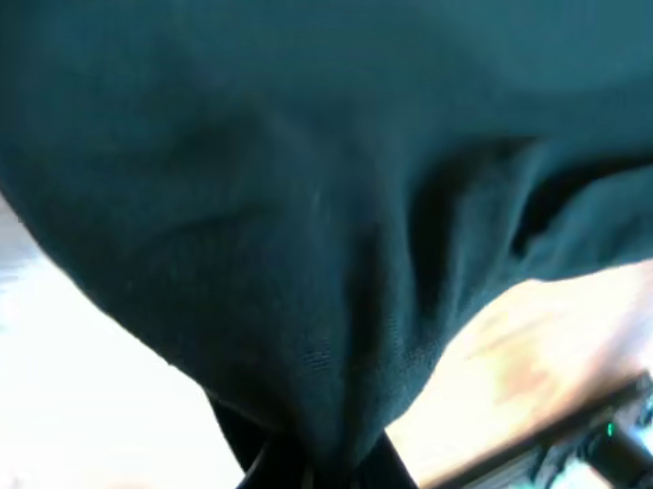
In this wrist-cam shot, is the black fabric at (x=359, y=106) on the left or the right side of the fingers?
right
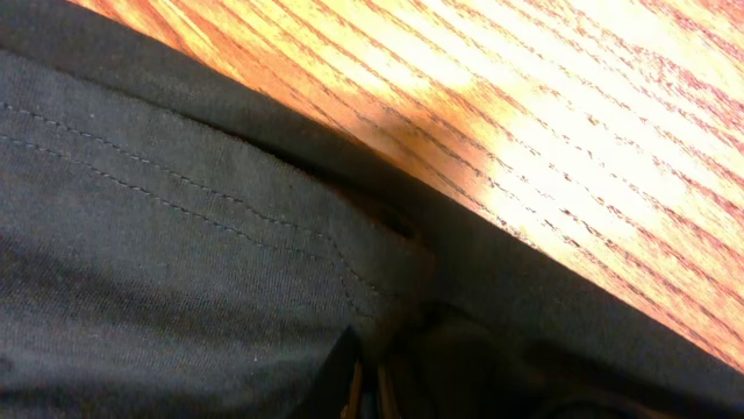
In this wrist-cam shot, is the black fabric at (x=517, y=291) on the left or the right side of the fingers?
right
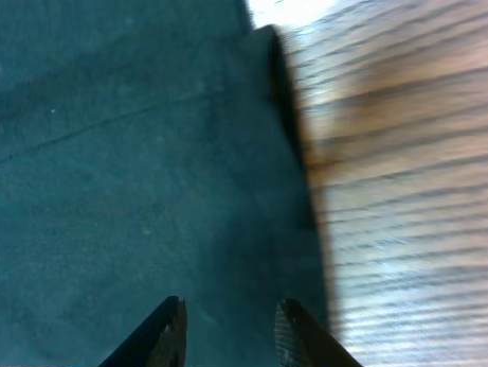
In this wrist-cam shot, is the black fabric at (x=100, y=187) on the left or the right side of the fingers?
left
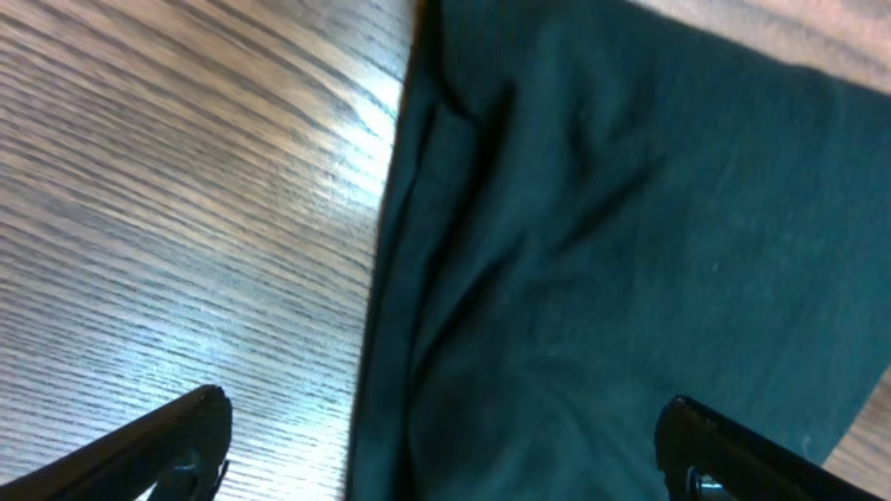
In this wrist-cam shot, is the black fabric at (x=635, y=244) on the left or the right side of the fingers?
right
